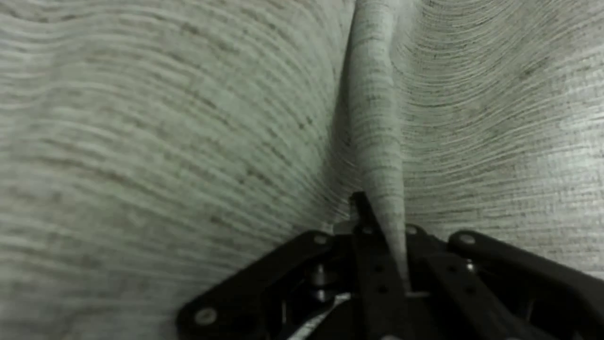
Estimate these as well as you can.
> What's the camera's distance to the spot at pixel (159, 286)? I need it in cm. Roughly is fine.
About 9 cm.
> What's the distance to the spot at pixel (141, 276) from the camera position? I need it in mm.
Roughly 89 mm.
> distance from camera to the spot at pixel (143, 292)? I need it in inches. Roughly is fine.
Approximately 4 in.
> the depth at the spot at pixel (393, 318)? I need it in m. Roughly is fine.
About 0.08 m.
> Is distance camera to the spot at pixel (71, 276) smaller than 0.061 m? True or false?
false
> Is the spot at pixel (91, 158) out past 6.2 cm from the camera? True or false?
true
